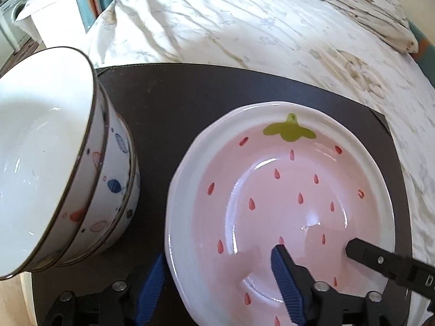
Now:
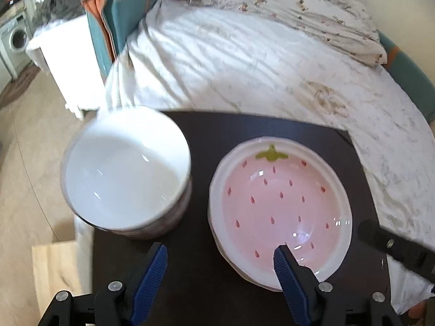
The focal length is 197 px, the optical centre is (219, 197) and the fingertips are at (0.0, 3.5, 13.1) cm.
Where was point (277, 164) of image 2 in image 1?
[298, 147]
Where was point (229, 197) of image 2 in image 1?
[210, 197]
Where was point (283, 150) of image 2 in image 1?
[309, 124]
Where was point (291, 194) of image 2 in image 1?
[315, 197]
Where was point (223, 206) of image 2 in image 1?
[195, 210]
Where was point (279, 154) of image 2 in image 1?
[303, 130]
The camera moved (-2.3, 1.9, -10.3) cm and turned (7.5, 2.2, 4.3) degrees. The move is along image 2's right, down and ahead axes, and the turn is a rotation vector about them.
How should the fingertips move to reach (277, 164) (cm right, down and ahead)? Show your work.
Same point in image 1: (298, 147)
Lens distortion: small
Without the rotation = (298, 147) rotated by (-7.5, -2.2, -4.3) degrees = (285, 169)
Parallax in x = 285 - 277 = 8 px, too small to triangulate
Estimated depth ≈ 26.6 cm
Right of the camera ≈ 8.1 cm
Down from the camera ≈ -4.6 cm
From the fingertips = (right, down, depth) - fingertips = (8.1, -4.6, 26.6) - (0.0, 3.5, 13.1) = (8.1, -8.1, 13.5) cm
Would closing now pinch that exact spot? no
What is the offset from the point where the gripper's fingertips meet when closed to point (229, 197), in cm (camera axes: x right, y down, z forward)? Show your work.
Same point in image 1: (210, 197)
Lens distortion: small
Without the rotation = (210, 197) rotated by (-7.5, -2.2, -4.3) degrees = (203, 224)
Parallax in y = 224 - 197 = 27 px
Pixels from centre = 224 - 197 = 27 px
Depth = (focal length · move down - pixels from centre · move ahead) / parallax = (197 · 1.9 - 27 · (-10.3)) / 27 = (374.3 - (-278.1)) / 27 = 652.4 / 27 = 24.2 cm
Right of the camera = (x - centre x) · depth / focal length = (229 - 219) · 24.2 / 197 = 1.2 cm
Down from the camera = (y - centre y) · depth / focal length = (197 - 197) · 24.2 / 197 = 0.0 cm
From the fingertips = (right, down, depth) - fingertips = (1.2, 0.0, 24.2) - (0.0, 3.5, 13.1) = (1.2, -3.5, 11.1) cm
Would closing now pinch that exact spot? no
